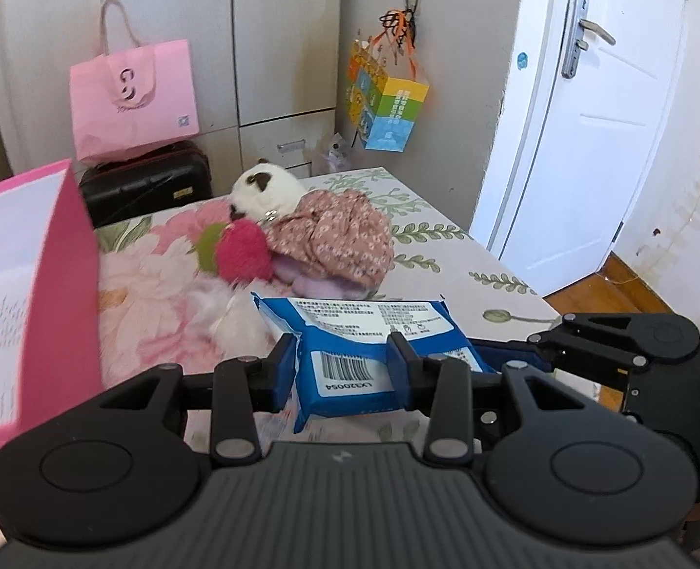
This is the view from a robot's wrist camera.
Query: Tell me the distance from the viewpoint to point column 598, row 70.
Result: 60.7 cm
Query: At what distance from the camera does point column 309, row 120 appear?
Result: 110.6 cm
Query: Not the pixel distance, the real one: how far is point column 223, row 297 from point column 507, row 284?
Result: 27.0 cm
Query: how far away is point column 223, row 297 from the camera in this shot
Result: 25.0 cm
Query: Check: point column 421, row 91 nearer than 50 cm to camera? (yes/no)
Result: No
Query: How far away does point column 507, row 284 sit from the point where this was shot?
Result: 34.9 cm
